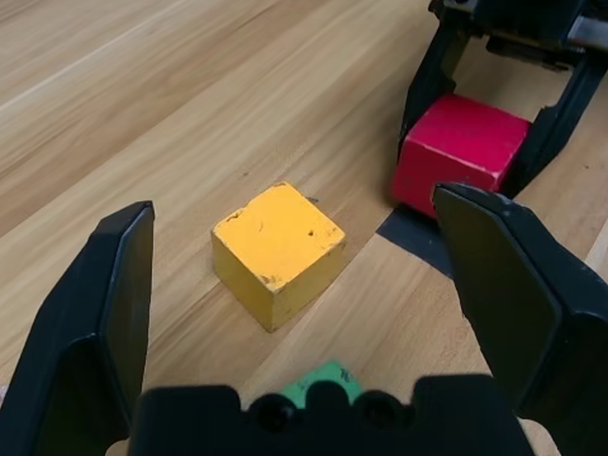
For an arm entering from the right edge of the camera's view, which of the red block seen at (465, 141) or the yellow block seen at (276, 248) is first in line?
the red block
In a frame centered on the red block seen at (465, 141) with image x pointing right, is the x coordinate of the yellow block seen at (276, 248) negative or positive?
negative
